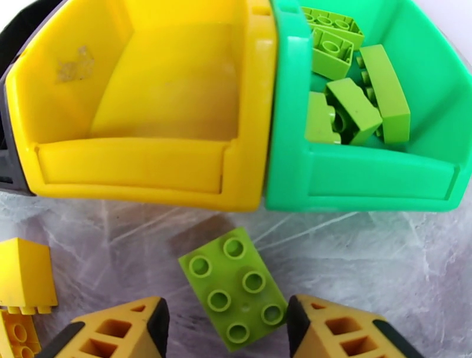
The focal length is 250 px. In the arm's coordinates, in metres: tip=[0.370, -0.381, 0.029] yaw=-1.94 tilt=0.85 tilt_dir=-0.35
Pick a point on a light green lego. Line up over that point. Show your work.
Light green lego: at (236, 288)
Where the gripper would land: (234, 305)
Gap right in the picture ~ 0.001 m
Gap up in the picture ~ 0.007 m
Picture right, in the arm's axes = (cos(yaw), sin(yaw)) = (cos(-1.94), sin(-1.94)) = (-0.361, -0.933)
Picture up, in the arm's axes = (-sin(yaw), cos(yaw)) = (0.933, -0.361)
Move = gap right * picture right + gap up * picture up = 0.001 * (-0.361, -0.933) + 0.007 * (0.933, -0.361) = (0.006, -0.003) m
Target = tip + move = (0.370, -0.381) + (0.006, -0.003) = (0.376, -0.384) m
Distance to move = sqrt(0.006**2 + (-0.003)**2) = 0.007 m
Lined up before moving (within 0.02 m)? 0.007 < 0.02, so yes
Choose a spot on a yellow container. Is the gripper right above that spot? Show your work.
Yellow container: at (141, 171)
Where the gripper would land: (234, 305)
Gap right in the picture ~ -0.037 m
Gap up in the picture ~ 0.051 m
Picture right, in the arm's axes = (cos(yaw), sin(yaw)) = (cos(-1.94), sin(-1.94)) = (-0.361, -0.933)
Picture up, in the arm's axes = (-sin(yaw), cos(yaw)) = (0.933, -0.361)
Move = gap right * picture right + gap up * picture up = -0.037 * (-0.361, -0.933) + 0.051 * (0.933, -0.361) = (0.061, 0.016) m
Target = tip + move = (0.370, -0.381) + (0.061, 0.016) = (0.431, -0.365) m
Distance to move = sqrt(0.061**2 + 0.016**2) = 0.063 m
Lined up (within 0.02 m)? 0.063 >= 0.02, so no
